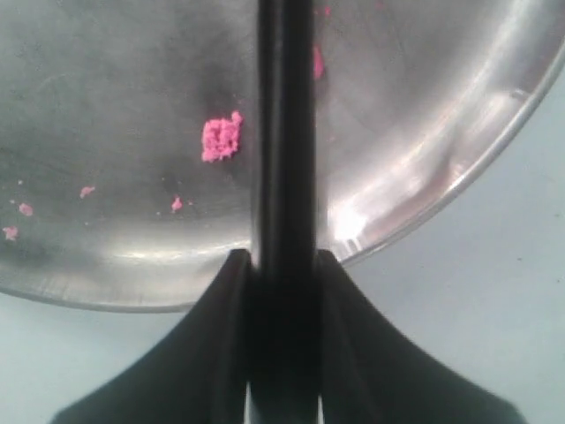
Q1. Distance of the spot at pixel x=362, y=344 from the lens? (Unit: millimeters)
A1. That's 74 mm.

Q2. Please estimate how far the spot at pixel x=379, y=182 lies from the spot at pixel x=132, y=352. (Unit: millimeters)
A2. About 112 mm, straight-line.

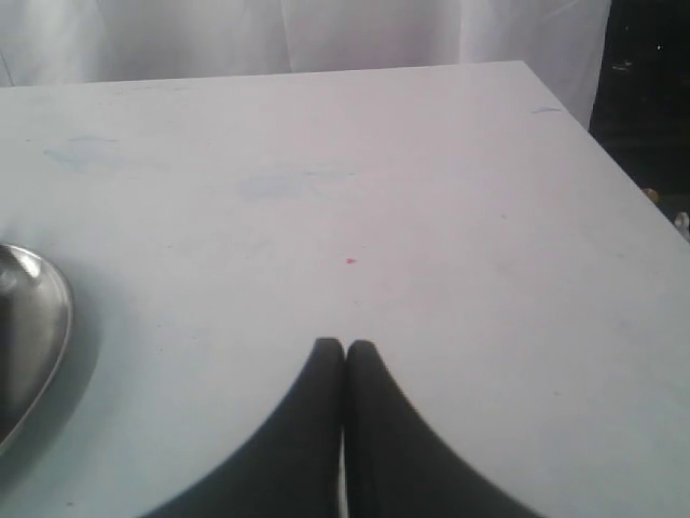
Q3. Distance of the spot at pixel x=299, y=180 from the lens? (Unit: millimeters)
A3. That's 477 mm.

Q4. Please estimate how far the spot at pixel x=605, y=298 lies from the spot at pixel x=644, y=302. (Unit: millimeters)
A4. About 22 mm, straight-line.

